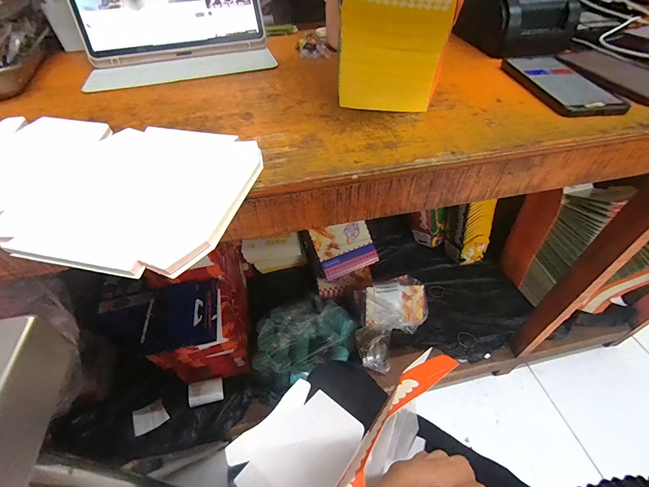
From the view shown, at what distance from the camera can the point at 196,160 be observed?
311mm

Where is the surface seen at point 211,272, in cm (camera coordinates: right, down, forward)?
(-28.9, 7.3, 79.4)

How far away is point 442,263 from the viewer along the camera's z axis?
3.649ft

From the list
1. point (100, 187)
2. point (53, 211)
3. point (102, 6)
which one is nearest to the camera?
point (53, 211)

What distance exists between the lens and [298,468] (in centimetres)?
43.8

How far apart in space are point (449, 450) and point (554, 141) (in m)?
0.46

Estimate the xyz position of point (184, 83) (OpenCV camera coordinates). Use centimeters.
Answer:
(-20.8, -23.8, 46.5)

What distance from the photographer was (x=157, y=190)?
0.28 m

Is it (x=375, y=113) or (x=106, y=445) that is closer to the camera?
(x=375, y=113)

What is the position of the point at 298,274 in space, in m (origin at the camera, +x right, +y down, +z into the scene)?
(-0.088, 0.108, 1.080)

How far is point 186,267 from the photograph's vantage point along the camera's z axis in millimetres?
222

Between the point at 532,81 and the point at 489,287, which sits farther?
the point at 489,287

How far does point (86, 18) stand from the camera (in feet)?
1.59

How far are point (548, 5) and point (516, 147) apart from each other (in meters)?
0.34

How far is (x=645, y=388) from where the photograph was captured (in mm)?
943

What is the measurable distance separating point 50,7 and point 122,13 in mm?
187

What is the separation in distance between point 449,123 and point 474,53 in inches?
11.06

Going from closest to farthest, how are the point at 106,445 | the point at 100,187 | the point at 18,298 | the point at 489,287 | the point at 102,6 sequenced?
the point at 100,187 < the point at 18,298 < the point at 102,6 < the point at 106,445 < the point at 489,287

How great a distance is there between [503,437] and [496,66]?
0.93 metres

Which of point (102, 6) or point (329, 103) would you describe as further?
point (102, 6)

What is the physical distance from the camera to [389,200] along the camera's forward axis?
13.01 inches

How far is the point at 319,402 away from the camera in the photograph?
0.51 m

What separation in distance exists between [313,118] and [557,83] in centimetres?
32.7
